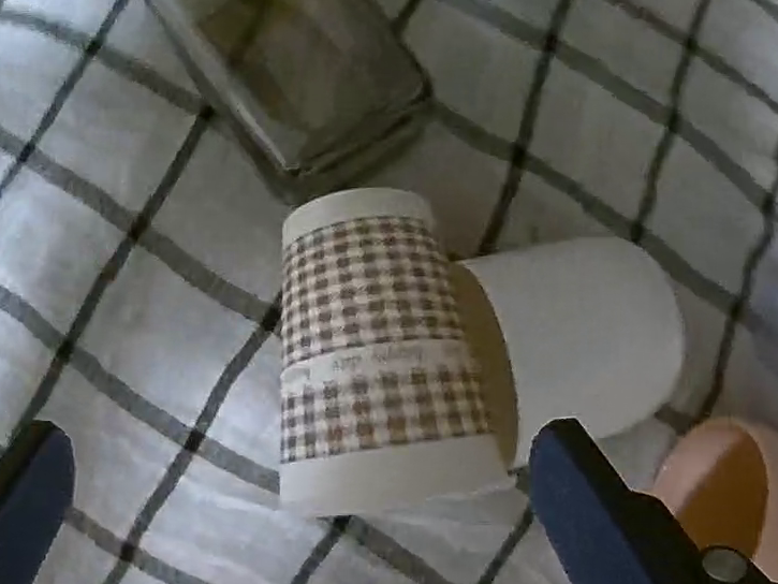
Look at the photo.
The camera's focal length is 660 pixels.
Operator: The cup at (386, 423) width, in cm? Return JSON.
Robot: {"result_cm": 5.2}
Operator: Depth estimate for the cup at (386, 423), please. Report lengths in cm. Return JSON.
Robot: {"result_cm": 16.4}
